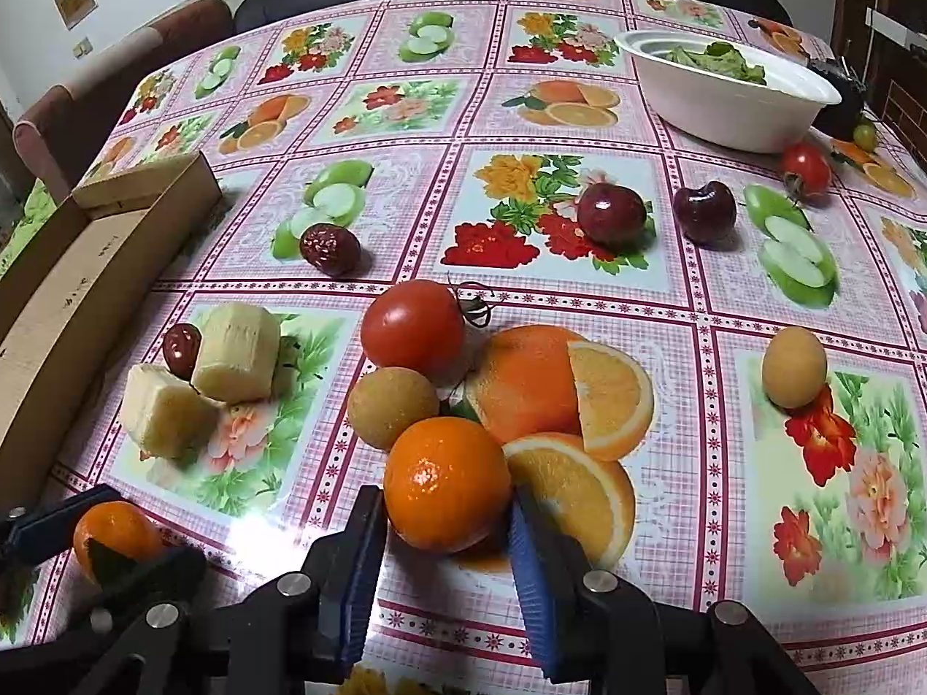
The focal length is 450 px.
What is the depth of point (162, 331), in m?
0.202
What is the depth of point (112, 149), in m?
0.381
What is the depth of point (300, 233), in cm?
21.9
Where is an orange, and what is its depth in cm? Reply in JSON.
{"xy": [447, 484], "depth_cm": 10.3}
